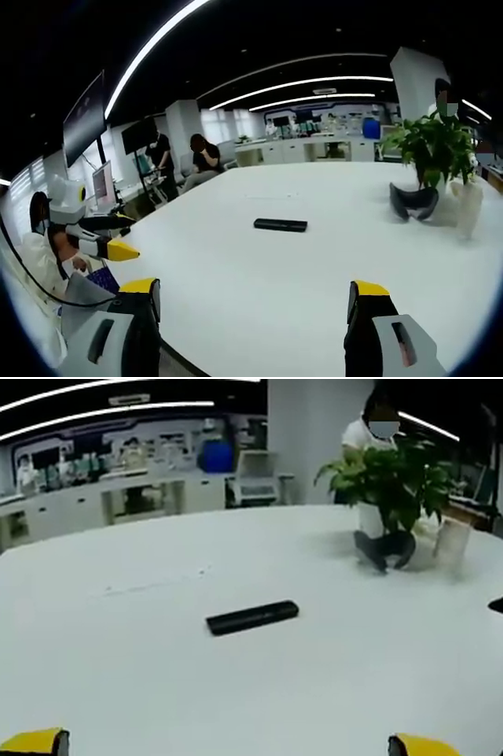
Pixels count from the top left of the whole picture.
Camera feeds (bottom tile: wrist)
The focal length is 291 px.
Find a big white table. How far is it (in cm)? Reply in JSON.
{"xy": [191, 706], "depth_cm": 30.1}
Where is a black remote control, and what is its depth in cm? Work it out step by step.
Pixel: (253, 618)
Endpoints: (206, 628), (298, 608)
Size in pixels = sqrt((298 - 206)^2 + (628 - 608)^2) = 94 px
Actual size: about 14.7 cm
Depth = focal length * actual size / size in pixels = 291 * 14.7 / 94 = 45.5 cm
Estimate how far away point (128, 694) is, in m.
0.31
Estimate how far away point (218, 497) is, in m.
2.58
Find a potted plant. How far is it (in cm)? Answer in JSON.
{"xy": [392, 488], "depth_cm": 61.0}
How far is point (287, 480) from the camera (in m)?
2.69
